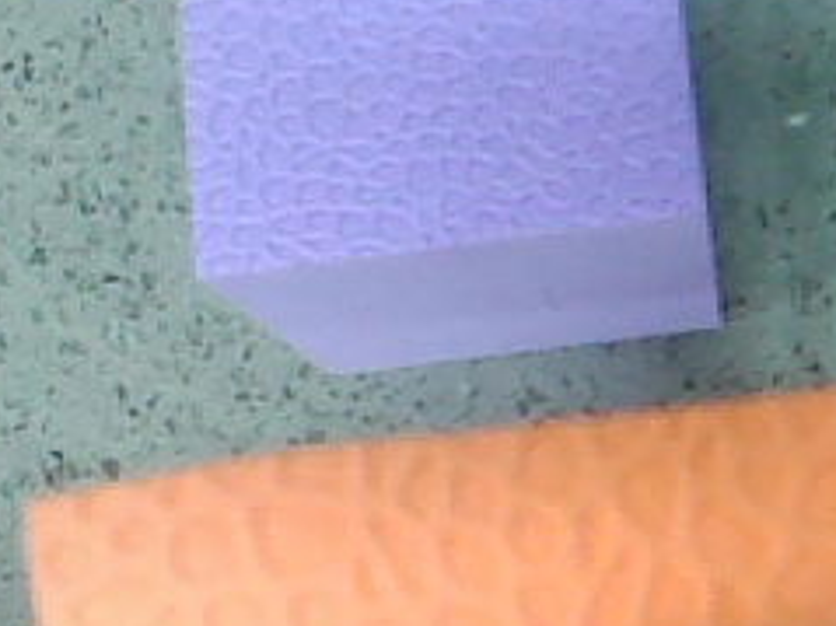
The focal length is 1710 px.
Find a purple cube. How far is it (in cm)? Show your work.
Location: (438, 68)
Edge pixels: (186, 100), (682, 36)
Apparent size = √((682 - 186)² + (100 - 36)²) = 500 px
True size ≈ 5.9 cm
Depth = focal length · true size / apparent size = 1710 · 5.9 / 500 = 20.2 cm
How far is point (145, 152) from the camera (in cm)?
26.6
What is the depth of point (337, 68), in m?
0.202
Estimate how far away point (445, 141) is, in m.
0.199
